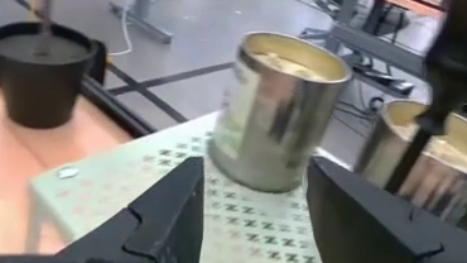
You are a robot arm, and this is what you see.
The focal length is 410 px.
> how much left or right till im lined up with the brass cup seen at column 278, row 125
Right 2.9 centimeters.
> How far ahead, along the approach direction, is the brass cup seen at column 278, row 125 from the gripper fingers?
Around 13.7 centimeters.
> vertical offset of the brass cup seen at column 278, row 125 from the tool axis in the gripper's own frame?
Down 4.6 centimeters.
